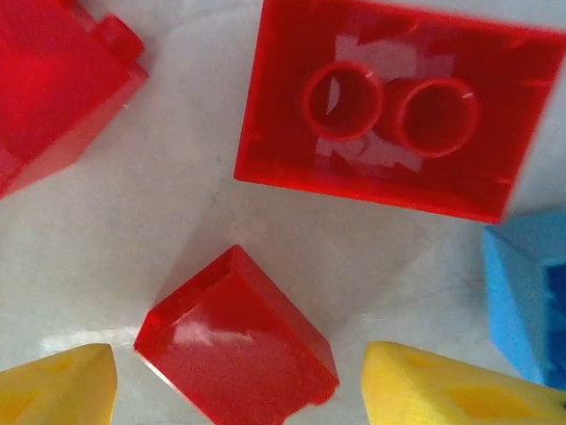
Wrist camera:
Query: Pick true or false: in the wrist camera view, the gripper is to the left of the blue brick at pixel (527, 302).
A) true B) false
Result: A) true
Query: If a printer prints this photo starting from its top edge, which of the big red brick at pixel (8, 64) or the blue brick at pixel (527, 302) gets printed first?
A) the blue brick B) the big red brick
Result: B) the big red brick
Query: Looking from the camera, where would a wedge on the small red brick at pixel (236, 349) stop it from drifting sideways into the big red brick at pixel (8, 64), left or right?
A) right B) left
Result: B) left
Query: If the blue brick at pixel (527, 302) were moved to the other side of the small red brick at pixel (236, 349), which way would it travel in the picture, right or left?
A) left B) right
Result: A) left
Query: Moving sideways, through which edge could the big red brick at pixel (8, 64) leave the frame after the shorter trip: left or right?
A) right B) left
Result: B) left
